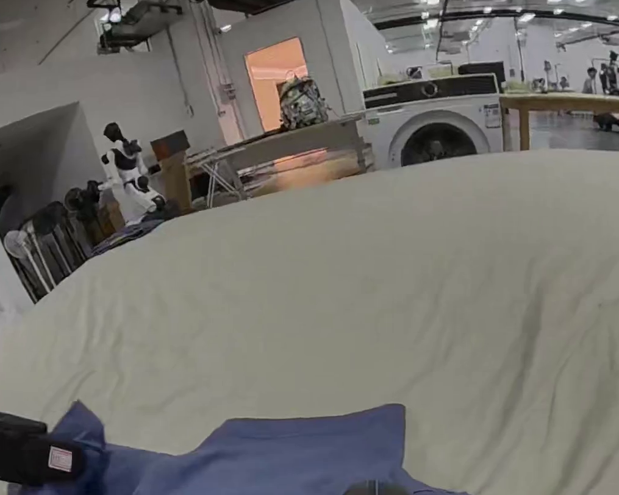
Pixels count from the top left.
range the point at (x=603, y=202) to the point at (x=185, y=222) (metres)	1.21
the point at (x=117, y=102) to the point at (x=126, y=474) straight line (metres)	6.21
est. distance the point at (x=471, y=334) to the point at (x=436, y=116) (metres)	1.35
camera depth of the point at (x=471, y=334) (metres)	0.29
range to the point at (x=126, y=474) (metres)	0.25
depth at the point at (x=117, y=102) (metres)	4.99
